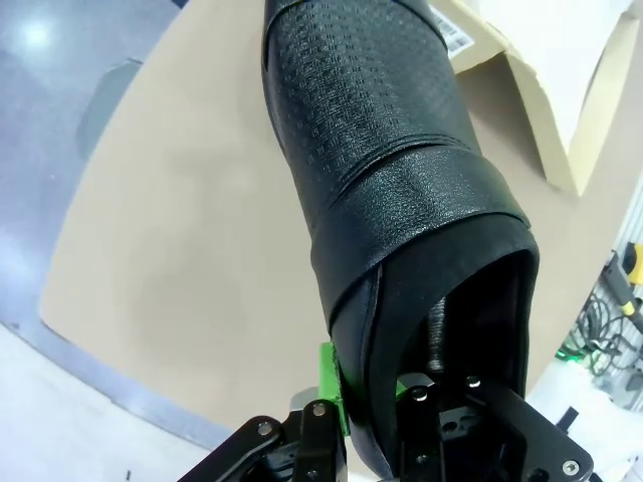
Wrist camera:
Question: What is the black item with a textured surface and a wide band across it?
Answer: A shoe

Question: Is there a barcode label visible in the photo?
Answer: Yes, there is.

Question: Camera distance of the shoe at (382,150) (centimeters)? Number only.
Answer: 9.9

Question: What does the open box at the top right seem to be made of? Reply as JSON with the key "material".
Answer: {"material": "cardboard"}

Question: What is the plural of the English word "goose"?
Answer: Geese

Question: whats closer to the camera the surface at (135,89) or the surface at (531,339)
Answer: surface at (135,89)

